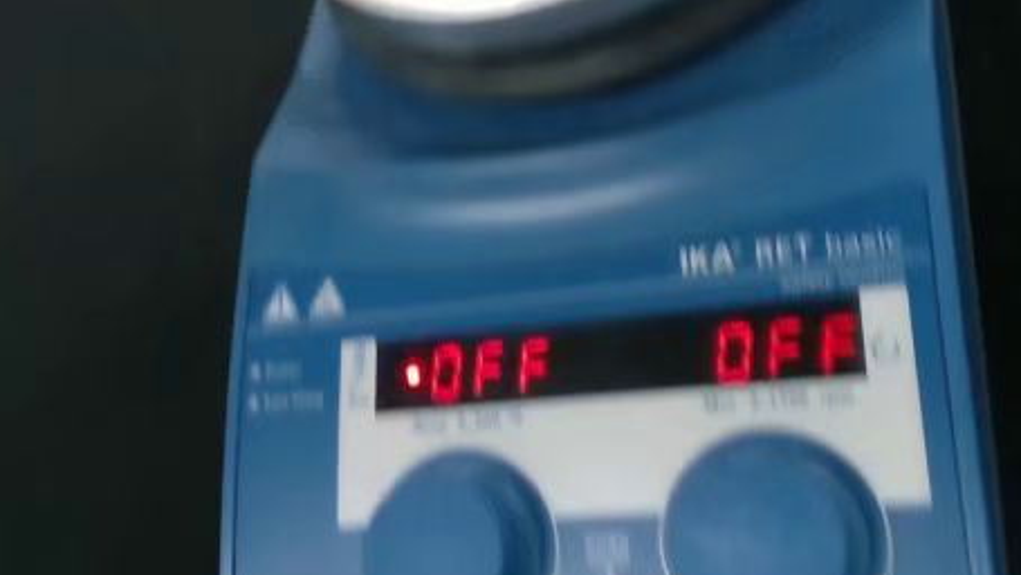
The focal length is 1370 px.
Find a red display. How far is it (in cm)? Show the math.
Position in the image: (743, 347)
Opposite edges: (378, 383), (860, 336)
Span in pixels = √((860 − 378)² + (383 − 336)²) = 484 px
Real span ≈ 10.3 cm
Depth = focal length × real span ÷ span in pixels = 1370 × 10.3 ÷ 484 = 29.2 cm
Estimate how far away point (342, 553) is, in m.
0.292
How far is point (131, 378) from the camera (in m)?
0.393
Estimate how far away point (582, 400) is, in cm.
27.8
